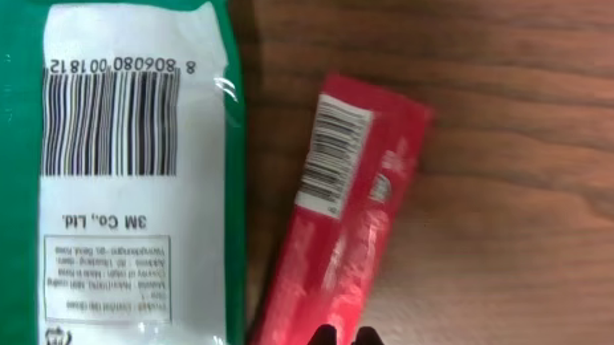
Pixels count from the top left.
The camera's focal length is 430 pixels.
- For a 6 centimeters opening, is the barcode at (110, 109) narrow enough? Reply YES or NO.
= YES.
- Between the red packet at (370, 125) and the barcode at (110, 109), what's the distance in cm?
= 7.0
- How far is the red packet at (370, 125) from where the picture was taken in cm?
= 12.6
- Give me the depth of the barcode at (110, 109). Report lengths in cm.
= 11.3
